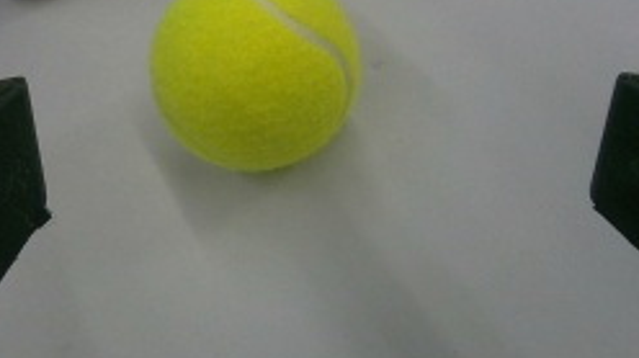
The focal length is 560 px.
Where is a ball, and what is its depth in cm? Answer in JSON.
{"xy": [256, 68], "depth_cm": 15.2}
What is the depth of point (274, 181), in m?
0.194
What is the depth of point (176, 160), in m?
0.204
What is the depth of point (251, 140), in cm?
16.0
